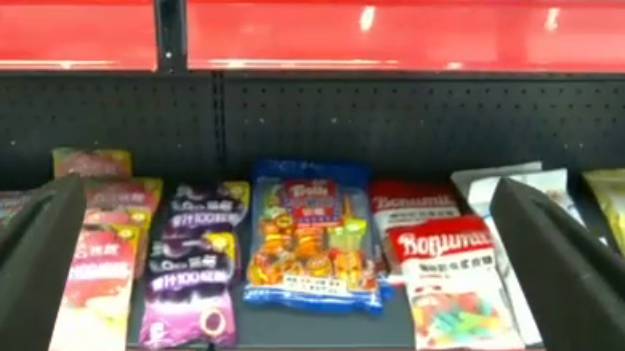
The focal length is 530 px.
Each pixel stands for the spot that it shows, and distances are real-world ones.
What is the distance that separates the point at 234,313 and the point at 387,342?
17.8 cm

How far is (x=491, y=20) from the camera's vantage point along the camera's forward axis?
314 millimetres

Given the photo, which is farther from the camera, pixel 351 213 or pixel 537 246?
pixel 351 213

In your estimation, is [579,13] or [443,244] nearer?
[579,13]

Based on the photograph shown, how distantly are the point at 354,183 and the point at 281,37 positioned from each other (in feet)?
1.502

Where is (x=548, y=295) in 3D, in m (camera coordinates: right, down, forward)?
(0.045, 0.023, 0.106)

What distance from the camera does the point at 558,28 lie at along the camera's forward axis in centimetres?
31.9

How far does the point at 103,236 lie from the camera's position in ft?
2.055

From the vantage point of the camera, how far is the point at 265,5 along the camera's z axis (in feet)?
0.984

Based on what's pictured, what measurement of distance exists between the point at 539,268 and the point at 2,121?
0.749 metres

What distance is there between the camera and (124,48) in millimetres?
298

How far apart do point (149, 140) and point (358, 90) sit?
292 mm

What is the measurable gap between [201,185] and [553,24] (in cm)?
51.9

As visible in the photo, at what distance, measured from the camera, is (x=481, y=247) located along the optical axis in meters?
0.661

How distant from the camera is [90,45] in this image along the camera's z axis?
0.295 meters

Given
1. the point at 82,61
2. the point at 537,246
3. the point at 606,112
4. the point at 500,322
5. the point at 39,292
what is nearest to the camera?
the point at 39,292

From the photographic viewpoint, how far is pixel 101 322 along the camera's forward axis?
22.48 inches

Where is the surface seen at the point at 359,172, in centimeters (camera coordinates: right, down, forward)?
(6.4, -0.2, 76.2)

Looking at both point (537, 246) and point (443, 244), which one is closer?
point (537, 246)

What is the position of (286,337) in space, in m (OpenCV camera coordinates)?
(-0.031, 0.186, 0.593)

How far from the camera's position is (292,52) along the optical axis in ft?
1.002

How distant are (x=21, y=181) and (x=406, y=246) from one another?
1.852 ft

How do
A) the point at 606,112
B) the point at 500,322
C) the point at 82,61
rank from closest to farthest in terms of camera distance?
the point at 82,61 → the point at 500,322 → the point at 606,112
